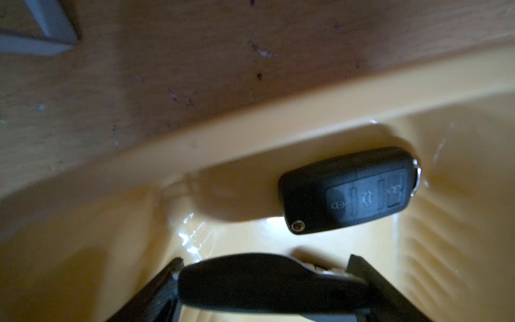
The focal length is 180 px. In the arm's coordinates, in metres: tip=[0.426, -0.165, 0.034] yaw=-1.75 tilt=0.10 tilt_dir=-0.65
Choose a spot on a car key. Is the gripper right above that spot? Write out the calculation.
Car key: at (273, 281)
Going straight down, the gripper lands at: (262, 235)
Gap right in the picture ≈ 0.002 m
Gap up in the picture ≈ 0.018 m (as if seen from straight overhead; perspective puts the point's pixel below the landing spot)
Picture right, in the arm's axes = (cos(yaw), sin(yaw)) = (cos(-1.75), sin(-1.75)) = (-0.178, -0.984)
Picture up, in the arm's axes = (-sin(yaw), cos(yaw)) = (0.984, -0.178)
Move = gap right × picture right + gap up × picture up = 0.002 × (-0.178, -0.984) + 0.018 × (0.984, -0.178) = (0.017, -0.005) m
Target = tip + move = (0.426, -0.165) + (0.017, -0.005) = (0.443, -0.170) m
Length of the move = √(0.017² + (-0.005)²) = 0.018 m
Lined up (within 0.02 m)? 0.018 < 0.02, so yes
